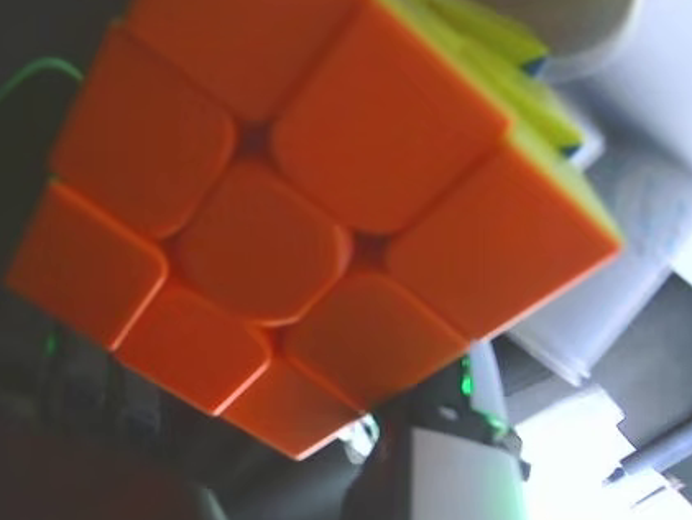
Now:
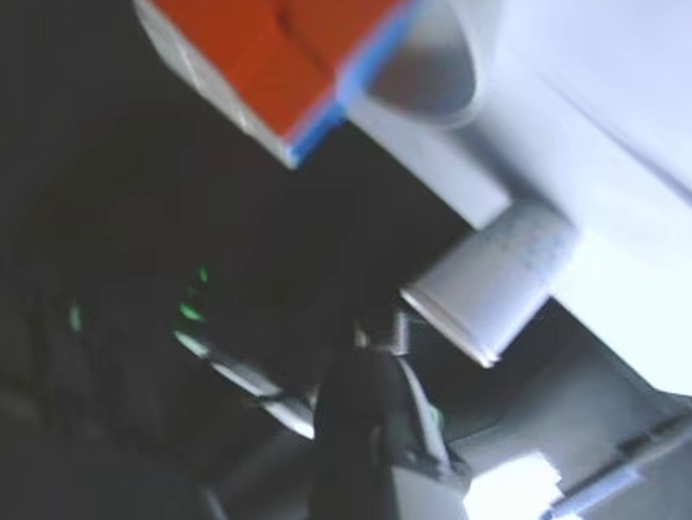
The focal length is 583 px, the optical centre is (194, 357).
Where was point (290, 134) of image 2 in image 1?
moved
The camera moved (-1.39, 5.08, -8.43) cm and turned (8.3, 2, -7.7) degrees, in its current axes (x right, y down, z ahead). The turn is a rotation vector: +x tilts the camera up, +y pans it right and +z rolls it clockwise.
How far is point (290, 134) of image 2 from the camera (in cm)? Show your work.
In image 1: it moved, so can't triangulate
Depth by eye ≈ 18.8 cm
